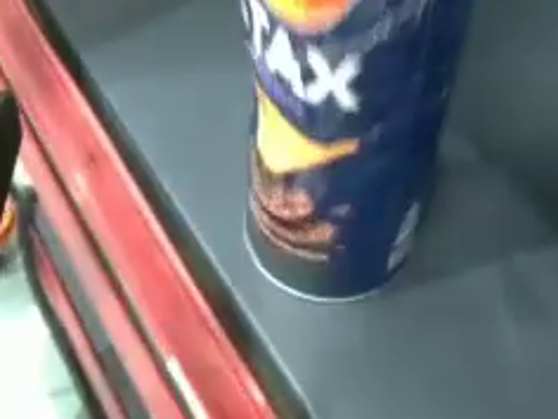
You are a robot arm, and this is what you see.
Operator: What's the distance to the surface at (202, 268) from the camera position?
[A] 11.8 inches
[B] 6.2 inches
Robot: A
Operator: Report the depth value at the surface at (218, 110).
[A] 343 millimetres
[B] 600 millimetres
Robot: A
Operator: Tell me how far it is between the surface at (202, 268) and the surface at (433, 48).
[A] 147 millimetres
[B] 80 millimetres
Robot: A
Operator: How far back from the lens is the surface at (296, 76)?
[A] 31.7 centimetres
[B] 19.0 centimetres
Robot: B
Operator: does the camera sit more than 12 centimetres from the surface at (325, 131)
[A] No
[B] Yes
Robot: B
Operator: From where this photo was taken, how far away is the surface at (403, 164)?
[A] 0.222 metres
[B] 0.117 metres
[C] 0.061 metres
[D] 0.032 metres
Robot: A
